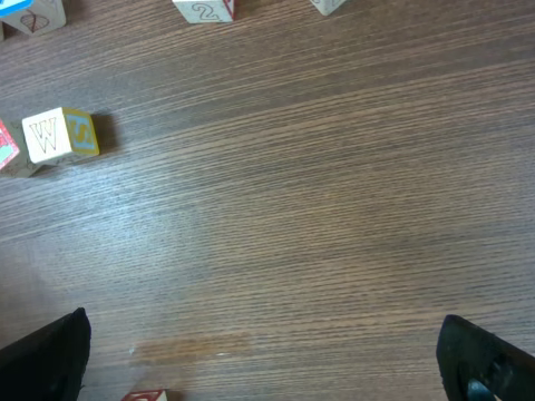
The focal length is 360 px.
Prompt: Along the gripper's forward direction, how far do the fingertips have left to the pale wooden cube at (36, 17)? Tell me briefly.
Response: Approximately 194 mm.

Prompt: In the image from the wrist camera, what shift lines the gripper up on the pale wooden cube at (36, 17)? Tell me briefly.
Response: 153 mm to the left and 83 mm up.

